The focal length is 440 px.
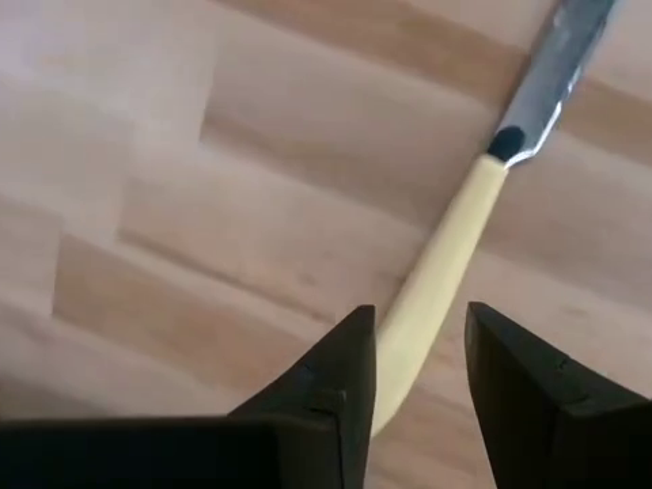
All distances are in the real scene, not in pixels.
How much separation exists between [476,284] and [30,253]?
0.578ft

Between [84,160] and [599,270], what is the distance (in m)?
0.19

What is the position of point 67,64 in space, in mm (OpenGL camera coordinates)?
(-91, 64, -166)

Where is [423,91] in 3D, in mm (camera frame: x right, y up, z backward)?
(32, 50, -141)

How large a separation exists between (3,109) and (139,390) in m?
0.12

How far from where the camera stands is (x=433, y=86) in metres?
0.14

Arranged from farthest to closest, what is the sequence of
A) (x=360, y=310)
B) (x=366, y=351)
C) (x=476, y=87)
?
(x=476, y=87)
(x=360, y=310)
(x=366, y=351)

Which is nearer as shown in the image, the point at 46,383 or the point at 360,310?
the point at 360,310

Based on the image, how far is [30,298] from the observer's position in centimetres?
19.6

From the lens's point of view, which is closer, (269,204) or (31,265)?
(269,204)

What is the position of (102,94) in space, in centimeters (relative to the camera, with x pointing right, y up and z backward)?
(-7.9, 5.4, -16.6)

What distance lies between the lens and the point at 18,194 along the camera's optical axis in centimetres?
18.4

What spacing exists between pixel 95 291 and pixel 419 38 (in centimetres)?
15.7

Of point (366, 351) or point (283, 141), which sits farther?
point (283, 141)

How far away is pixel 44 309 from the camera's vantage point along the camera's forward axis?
19.6 cm

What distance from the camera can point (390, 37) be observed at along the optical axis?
0.14 m

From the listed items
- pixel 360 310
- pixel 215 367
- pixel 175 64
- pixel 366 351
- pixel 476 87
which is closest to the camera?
pixel 366 351

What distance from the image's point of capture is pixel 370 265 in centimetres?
16.0

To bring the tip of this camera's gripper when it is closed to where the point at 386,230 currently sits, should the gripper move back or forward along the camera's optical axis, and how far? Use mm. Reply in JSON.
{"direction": "forward", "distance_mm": 48}

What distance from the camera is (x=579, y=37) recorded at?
0.13m

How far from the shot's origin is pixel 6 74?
17.2 cm

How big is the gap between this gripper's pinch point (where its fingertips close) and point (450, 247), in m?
0.05

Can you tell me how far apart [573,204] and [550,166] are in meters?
0.01

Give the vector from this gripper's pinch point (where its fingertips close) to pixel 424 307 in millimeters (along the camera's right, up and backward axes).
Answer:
(12, -4, -47)

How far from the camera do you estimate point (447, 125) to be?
0.466 feet

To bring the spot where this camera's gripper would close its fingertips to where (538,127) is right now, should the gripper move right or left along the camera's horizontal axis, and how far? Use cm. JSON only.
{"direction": "right", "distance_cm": 4.6}

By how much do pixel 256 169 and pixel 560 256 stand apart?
0.363 feet
